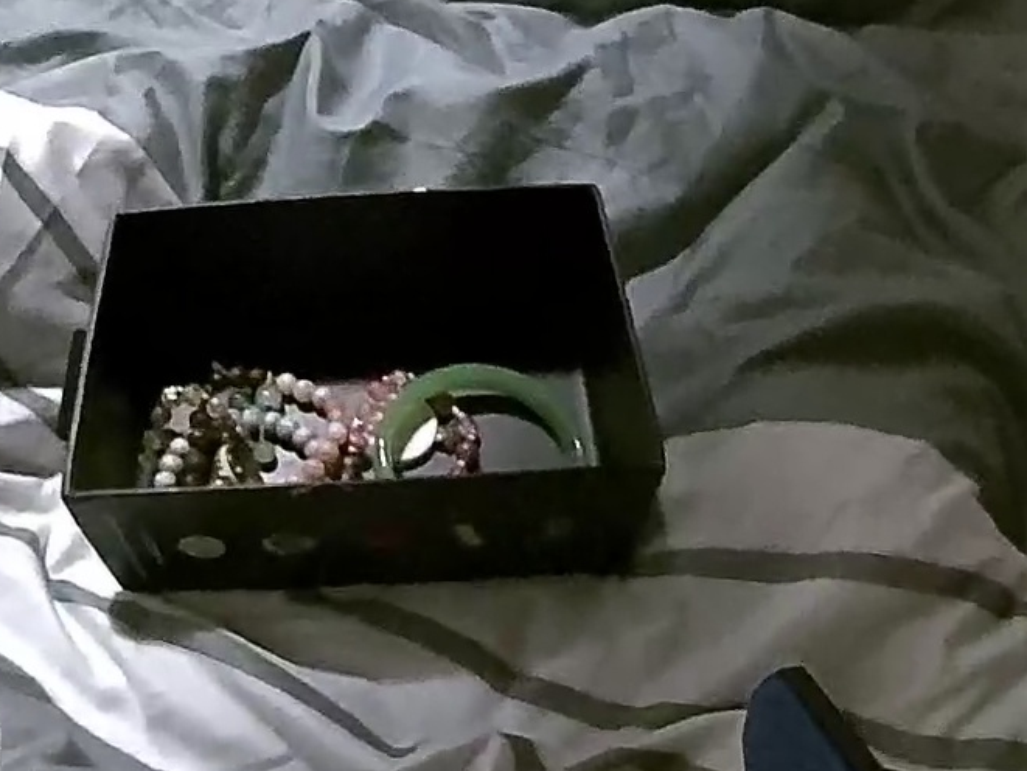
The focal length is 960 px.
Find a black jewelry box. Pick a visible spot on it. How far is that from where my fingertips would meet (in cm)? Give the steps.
Where the fingertips would meet: at (383, 689), depth ≈ 12.9 cm
Black jewelry box: at (327, 289), depth ≈ 34.4 cm
Forward = object depth - fingertip depth = 34.4 - 12.9 = 21.5 cm
Right of the fingertips ≈ -1.9 cm
Down from the fingertips ≈ -8.5 cm
Straight-line distance = √(forward² + right² + down²) = √(21.5² + (-1.9)² + (-8.5)²) = 23.2 cm
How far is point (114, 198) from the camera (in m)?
0.352
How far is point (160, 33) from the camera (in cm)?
44.0
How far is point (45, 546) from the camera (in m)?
0.319
